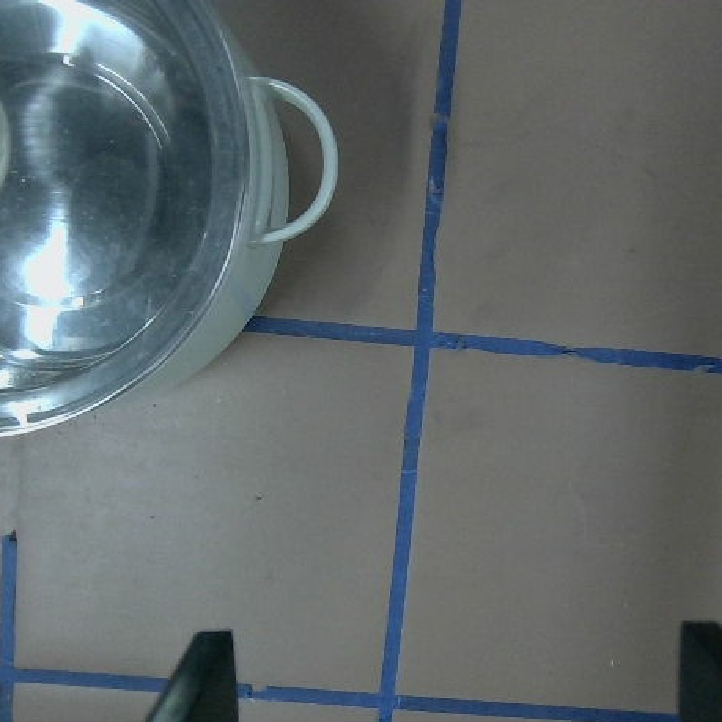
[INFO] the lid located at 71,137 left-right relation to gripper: left
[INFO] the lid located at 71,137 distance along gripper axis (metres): 0.252
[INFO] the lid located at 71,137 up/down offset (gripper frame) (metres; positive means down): -0.160
